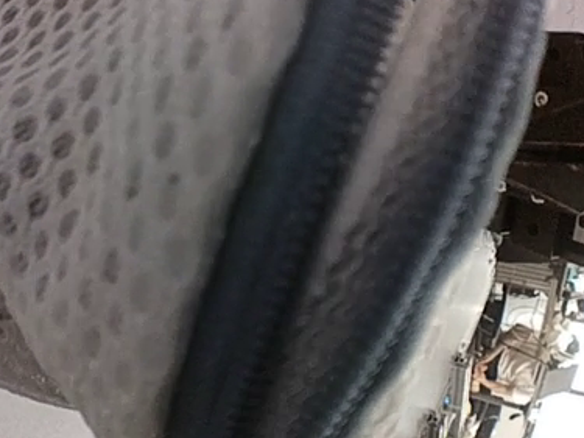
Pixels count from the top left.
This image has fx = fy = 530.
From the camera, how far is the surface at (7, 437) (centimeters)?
About 18.5 cm.
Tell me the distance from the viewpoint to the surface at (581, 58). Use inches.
Approximately 7.7 in.
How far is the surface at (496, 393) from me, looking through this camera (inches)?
Roughly 115.9 in from the viewpoint.
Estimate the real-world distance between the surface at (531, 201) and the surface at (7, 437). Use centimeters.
About 25.1 cm.
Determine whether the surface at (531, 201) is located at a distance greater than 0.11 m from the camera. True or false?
true
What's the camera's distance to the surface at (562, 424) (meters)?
I'd estimate 4.184 m.
